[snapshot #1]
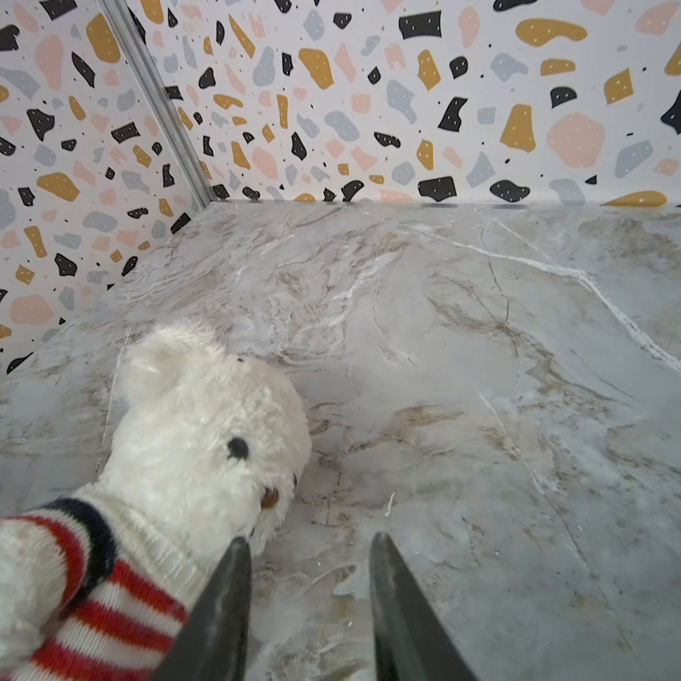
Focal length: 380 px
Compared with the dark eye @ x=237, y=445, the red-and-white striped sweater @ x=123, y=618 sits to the left in the photo.
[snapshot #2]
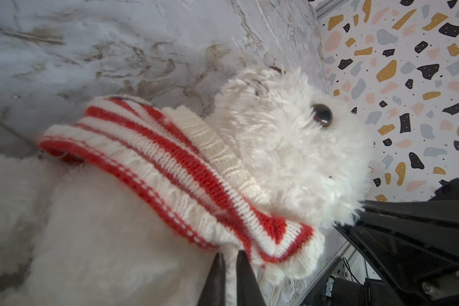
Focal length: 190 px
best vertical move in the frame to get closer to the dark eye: up
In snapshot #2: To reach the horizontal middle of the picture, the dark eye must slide left.
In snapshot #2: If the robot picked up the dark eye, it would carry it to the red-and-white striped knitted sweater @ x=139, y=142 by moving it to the left in the frame.
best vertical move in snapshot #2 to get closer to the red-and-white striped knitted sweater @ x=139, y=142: up
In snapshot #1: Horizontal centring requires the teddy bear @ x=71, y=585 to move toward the right.
